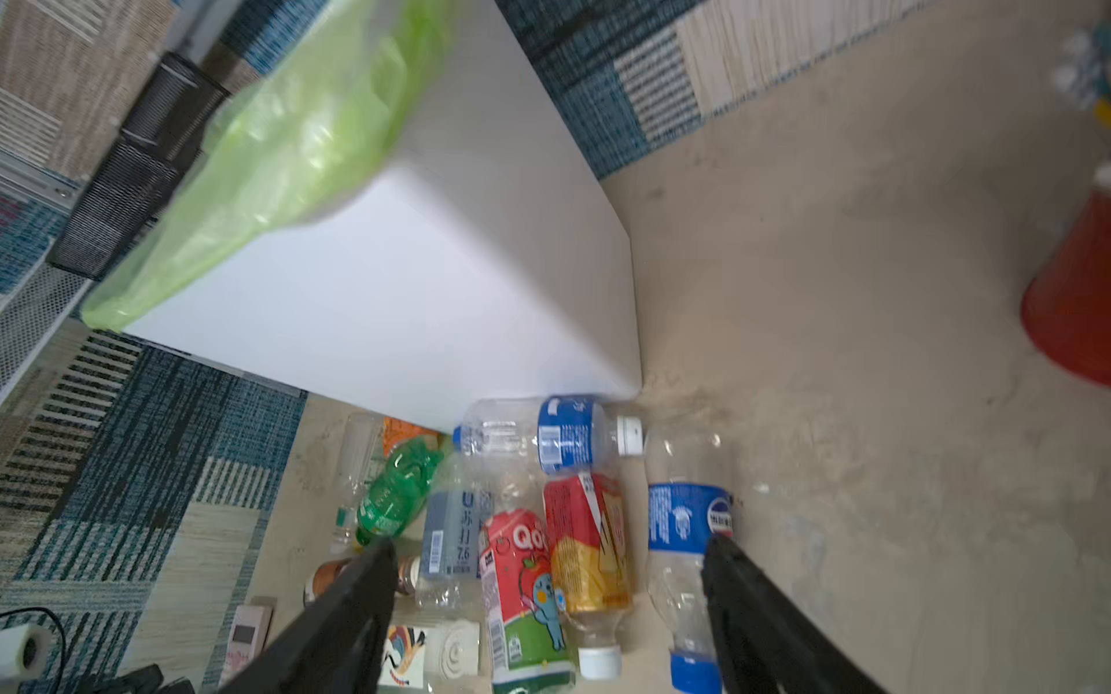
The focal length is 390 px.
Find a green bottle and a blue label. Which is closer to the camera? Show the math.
Green bottle: pixel (391, 504), depth ≈ 42.5 cm
Blue label: pixel (688, 509), depth ≈ 26.3 cm
Compare the depths: 26.3 < 42.5
Closer: blue label
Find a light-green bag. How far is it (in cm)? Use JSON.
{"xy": [302, 136], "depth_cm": 14.2}
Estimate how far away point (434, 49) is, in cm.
17.4
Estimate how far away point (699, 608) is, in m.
0.24
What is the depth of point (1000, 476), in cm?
23.0
